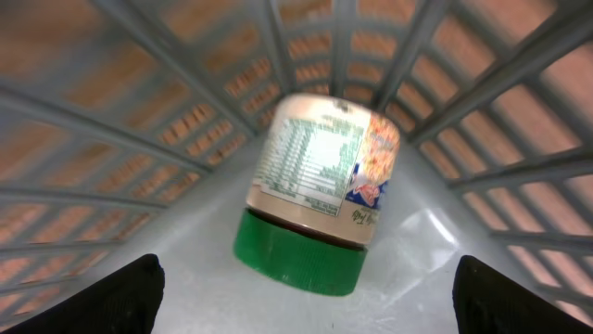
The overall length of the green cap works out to 6.0 centimetres.
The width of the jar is 6.0 centimetres.
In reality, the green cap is 2.1 centimetres wide.
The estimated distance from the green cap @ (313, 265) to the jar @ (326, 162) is 4.4 centimetres.
